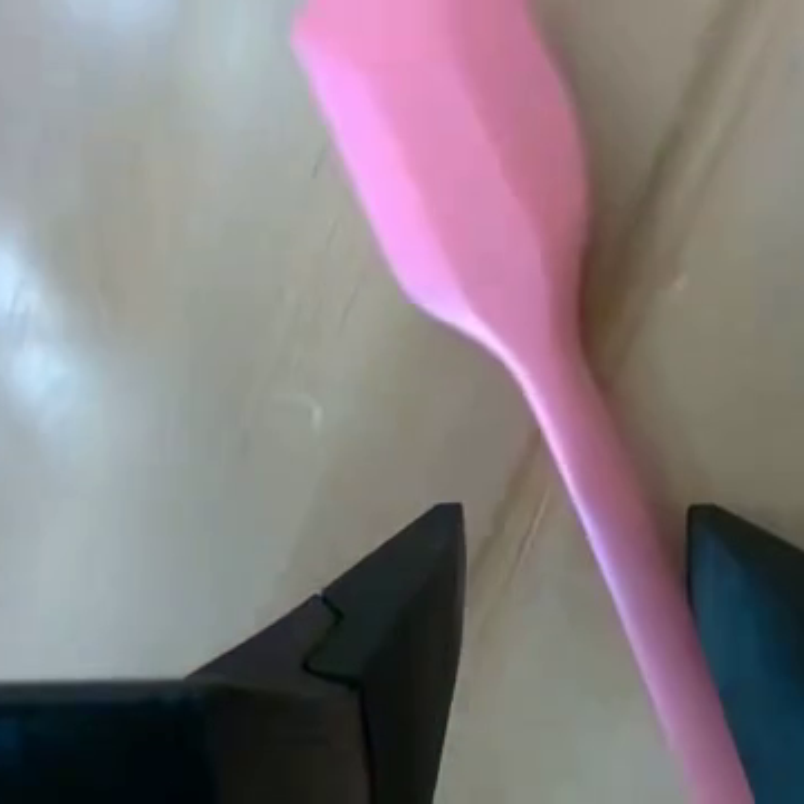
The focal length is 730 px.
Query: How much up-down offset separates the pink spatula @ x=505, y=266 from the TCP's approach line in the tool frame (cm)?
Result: 3.9 up
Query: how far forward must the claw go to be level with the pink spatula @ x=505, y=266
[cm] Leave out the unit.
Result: 0.6
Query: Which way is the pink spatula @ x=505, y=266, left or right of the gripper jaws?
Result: left
